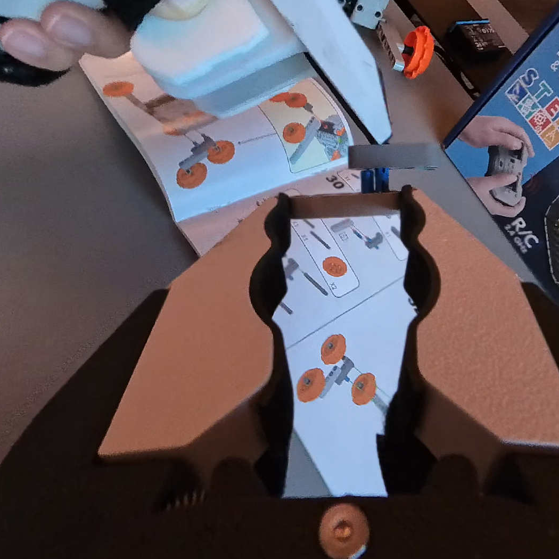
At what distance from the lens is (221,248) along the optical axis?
0.11m

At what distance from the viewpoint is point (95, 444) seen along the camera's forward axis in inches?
2.84

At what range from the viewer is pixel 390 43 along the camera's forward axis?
0.993ft

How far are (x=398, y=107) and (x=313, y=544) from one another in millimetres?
319

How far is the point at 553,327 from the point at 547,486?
0.106 ft

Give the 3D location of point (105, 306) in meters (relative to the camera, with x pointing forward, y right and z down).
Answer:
(0.203, -0.071, 0.009)

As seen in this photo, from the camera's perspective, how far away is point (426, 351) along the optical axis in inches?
3.01

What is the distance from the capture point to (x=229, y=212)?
9.18 inches

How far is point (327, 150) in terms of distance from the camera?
0.26 meters

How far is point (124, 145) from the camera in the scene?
23.6cm

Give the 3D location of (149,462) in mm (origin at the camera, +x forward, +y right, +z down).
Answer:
(69, -17, 25)

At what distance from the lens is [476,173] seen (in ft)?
0.93

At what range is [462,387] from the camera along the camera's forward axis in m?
0.07

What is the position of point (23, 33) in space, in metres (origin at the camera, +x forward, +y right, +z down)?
(0.151, -0.083, -0.083)
